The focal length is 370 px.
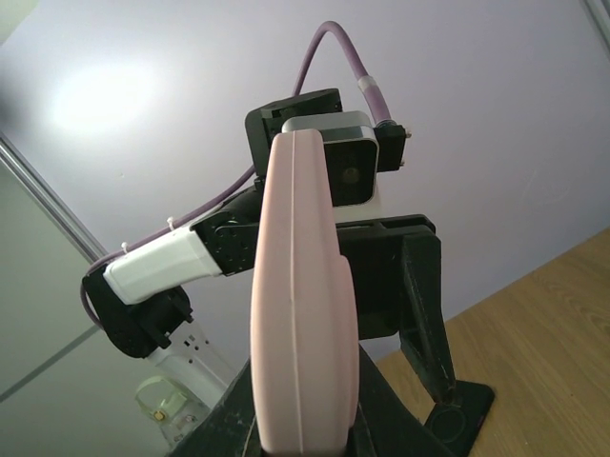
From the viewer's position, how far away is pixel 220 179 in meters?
0.738

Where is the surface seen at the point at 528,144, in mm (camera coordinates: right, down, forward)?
(407, -157, 677)

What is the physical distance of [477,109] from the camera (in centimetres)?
66.7

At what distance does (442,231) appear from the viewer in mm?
736

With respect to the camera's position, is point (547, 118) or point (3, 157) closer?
point (547, 118)

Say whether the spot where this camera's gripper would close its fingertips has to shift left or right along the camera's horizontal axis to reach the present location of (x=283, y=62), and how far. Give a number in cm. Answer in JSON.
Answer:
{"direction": "left", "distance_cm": 4.2}

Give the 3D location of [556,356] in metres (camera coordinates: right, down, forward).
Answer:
(0.340, 0.173, 0.503)

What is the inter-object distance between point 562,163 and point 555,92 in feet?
0.419

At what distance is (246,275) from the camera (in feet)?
2.576

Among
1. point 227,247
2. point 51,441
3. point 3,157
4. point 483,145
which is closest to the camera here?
point 227,247

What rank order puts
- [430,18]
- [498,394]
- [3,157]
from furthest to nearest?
[3,157] → [430,18] → [498,394]

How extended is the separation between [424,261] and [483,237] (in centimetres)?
61.6

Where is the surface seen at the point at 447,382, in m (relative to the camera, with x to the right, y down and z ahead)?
(0.056, 0.061, 0.147)

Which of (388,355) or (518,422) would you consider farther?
(388,355)

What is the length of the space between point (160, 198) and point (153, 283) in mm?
390

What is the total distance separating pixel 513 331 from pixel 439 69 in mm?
461

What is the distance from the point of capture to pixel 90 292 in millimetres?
441

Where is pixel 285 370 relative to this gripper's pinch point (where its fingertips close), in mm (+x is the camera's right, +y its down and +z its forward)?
(-3, -15, -49)

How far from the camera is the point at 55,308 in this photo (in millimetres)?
876

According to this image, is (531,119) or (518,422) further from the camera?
(531,119)

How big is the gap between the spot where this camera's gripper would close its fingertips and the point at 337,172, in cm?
10.1

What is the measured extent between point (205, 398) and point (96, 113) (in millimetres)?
572

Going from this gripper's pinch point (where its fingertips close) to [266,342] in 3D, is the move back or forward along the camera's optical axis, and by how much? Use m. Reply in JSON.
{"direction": "back", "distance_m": 0.045}

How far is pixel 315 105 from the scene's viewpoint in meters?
0.256

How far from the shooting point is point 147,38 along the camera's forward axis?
67.0 cm

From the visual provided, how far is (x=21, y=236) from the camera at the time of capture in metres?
0.822

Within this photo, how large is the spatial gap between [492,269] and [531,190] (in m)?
0.169
